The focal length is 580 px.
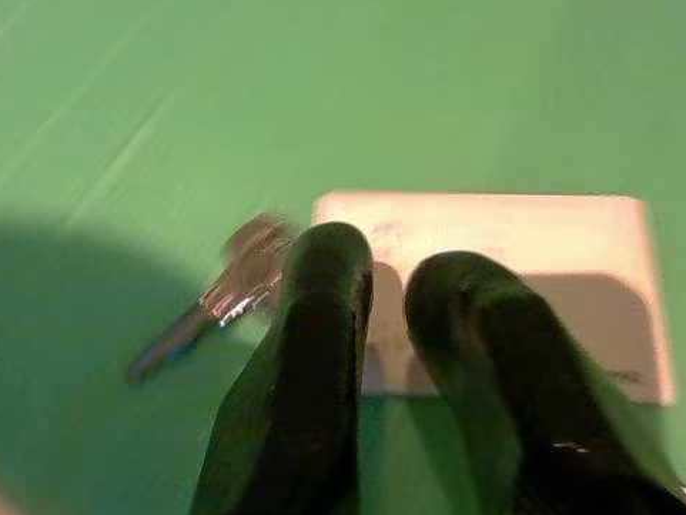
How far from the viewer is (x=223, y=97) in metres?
0.151

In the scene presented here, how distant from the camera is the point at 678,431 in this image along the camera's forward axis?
0.354 ft

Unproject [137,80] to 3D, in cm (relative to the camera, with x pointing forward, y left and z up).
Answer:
(15.7, 5.6, 4.8)

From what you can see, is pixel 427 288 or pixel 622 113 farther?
pixel 622 113

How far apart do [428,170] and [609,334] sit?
53 mm

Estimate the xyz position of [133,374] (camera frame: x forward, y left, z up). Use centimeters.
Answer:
(11.8, 4.2, -2.4)

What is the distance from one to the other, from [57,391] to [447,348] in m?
0.080

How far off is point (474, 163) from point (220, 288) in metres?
0.065

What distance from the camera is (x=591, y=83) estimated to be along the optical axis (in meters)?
0.143

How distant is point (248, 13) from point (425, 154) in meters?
0.071

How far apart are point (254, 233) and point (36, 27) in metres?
0.101

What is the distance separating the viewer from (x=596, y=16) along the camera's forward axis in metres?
0.153

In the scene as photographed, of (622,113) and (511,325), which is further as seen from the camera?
(622,113)

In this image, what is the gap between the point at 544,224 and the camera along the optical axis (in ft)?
0.404

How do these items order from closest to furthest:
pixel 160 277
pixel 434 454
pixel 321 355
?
pixel 321 355 < pixel 434 454 < pixel 160 277

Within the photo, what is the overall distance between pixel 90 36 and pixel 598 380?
0.531 ft

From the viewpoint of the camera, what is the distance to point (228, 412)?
2.61 inches

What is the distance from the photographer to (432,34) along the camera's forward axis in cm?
15.4

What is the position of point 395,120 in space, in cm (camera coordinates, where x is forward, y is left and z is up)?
(14.2, -1.3, 3.4)

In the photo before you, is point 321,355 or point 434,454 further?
point 434,454

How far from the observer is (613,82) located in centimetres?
14.3

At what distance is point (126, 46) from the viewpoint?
16.2 centimetres

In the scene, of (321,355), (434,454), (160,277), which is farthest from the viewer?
(160,277)
